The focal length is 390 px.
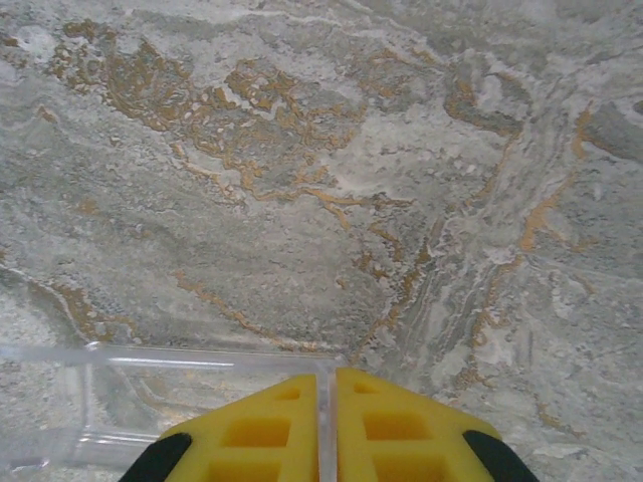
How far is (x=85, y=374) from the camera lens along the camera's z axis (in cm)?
16.3

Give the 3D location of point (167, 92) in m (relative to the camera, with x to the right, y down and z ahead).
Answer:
(-0.056, -0.054, 0.141)

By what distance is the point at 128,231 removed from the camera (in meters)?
0.151

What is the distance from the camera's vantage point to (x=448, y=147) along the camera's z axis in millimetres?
125

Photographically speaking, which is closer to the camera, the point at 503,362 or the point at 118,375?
the point at 503,362

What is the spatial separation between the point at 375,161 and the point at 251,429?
9.0cm

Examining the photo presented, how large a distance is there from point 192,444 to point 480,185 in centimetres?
10.8

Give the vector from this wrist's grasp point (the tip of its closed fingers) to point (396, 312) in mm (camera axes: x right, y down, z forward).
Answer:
(24, -11, 41)

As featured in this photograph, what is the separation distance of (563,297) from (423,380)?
5.3 cm

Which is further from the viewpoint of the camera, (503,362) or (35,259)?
(35,259)

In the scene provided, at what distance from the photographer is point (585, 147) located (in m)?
0.118

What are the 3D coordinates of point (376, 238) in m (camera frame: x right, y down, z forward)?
(0.018, -0.001, 0.133)

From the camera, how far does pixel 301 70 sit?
13.1 cm

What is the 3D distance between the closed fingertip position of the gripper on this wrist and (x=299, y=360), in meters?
0.052

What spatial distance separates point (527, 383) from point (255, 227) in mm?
107

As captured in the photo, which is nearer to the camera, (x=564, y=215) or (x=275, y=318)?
(x=564, y=215)

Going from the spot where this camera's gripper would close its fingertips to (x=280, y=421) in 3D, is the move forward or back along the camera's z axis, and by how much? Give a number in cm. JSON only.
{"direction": "back", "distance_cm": 2.2}

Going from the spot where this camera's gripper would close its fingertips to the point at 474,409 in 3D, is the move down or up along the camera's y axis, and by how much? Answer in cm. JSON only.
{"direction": "down", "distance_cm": 2.2}

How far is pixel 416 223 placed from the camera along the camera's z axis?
13.0 centimetres

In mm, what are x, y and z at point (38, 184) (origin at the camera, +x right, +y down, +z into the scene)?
(-114, -23, 156)

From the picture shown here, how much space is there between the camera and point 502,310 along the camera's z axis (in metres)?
0.128

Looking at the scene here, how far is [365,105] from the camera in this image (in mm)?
129

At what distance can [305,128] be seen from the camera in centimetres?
13.3

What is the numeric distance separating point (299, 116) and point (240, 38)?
0.113ft

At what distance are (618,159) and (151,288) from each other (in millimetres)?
165
